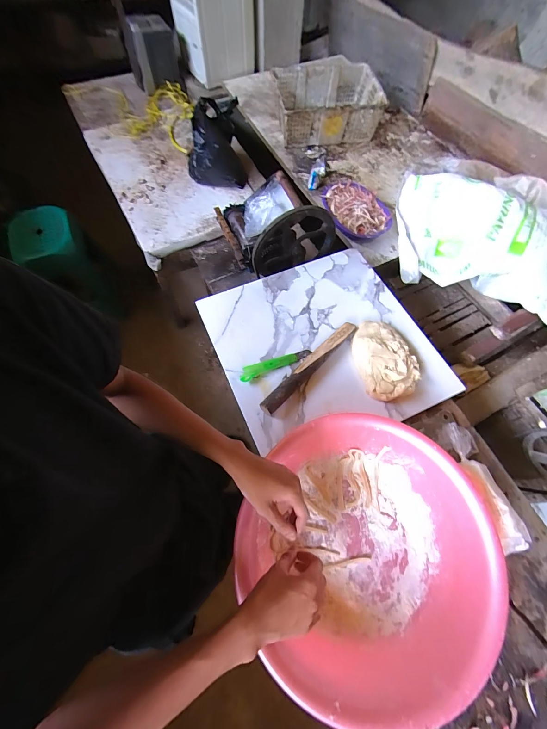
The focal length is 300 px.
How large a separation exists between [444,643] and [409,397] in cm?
41.6

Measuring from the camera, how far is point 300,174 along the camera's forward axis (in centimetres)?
128.4

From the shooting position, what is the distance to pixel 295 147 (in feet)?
4.41

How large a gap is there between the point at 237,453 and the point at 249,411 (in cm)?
21.5

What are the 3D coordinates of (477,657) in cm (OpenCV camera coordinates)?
(29.2, 41.9, 42.6)

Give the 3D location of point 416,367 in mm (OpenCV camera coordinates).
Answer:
(324, 6, 677)

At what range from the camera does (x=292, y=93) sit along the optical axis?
1.39 m

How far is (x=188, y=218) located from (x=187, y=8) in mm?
880

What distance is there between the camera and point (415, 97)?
151.7 cm

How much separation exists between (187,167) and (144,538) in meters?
1.44

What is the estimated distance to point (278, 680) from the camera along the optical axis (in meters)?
0.41

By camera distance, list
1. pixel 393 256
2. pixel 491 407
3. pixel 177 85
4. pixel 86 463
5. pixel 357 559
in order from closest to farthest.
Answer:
1. pixel 86 463
2. pixel 357 559
3. pixel 491 407
4. pixel 393 256
5. pixel 177 85

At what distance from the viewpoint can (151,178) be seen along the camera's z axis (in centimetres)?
128.1

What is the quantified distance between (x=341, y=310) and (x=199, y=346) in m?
1.01

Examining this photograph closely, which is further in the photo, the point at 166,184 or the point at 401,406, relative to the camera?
the point at 166,184

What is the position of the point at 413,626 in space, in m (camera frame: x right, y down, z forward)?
(0.235, 0.440, 0.500)

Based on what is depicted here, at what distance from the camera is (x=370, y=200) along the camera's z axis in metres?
1.14

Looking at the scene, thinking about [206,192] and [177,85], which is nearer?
[206,192]

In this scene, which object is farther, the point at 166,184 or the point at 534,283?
the point at 166,184

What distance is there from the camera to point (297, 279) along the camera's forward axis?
80.6 centimetres

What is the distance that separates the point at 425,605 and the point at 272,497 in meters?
0.36

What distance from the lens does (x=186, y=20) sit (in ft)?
4.18

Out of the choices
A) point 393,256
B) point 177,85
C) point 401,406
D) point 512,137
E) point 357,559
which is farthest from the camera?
point 177,85
